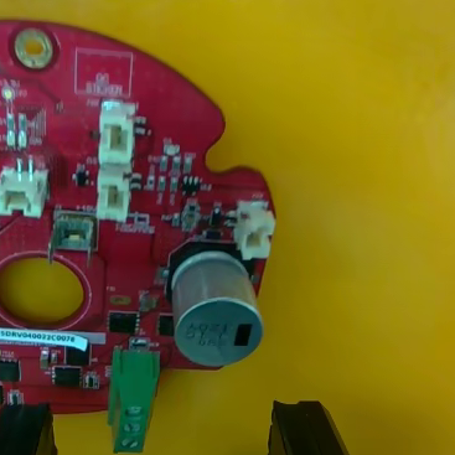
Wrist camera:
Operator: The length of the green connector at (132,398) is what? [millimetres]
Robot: 24 millimetres
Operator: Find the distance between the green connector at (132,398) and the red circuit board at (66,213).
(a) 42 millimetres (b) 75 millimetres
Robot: a
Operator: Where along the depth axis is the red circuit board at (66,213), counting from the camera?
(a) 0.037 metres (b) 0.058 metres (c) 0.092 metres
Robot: c
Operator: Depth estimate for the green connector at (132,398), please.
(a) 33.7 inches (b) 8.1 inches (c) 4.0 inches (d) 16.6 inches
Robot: c
